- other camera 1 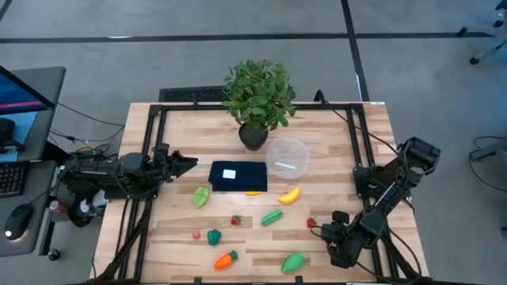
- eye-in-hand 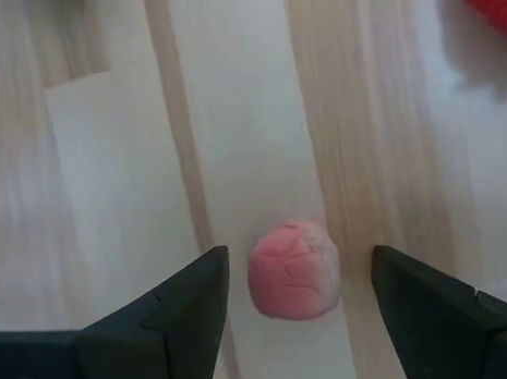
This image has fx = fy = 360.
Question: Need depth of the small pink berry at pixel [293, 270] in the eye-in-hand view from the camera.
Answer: About 9.7 centimetres.

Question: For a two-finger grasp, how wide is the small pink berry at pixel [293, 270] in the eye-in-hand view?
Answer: About 2.6 centimetres.

